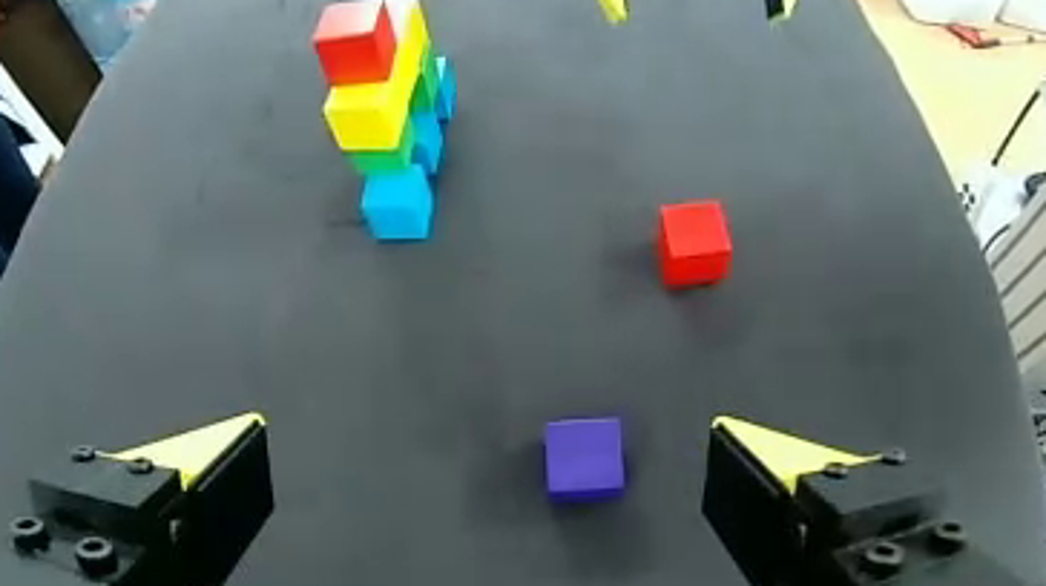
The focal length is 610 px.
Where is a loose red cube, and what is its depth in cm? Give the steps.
Pixel: (691, 242)
Endpoints: (693, 202), (693, 285)
Size in pixels = 285 - 202 = 83 px
Real size: about 4.1 cm
Depth = focal length * real size / size in pixels = 610 * 4.1 / 83 = 30.1 cm
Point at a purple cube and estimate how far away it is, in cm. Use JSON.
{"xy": [584, 461], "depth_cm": 22.5}
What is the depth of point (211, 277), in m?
0.341
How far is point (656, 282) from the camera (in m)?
0.302
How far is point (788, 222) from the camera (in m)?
0.310
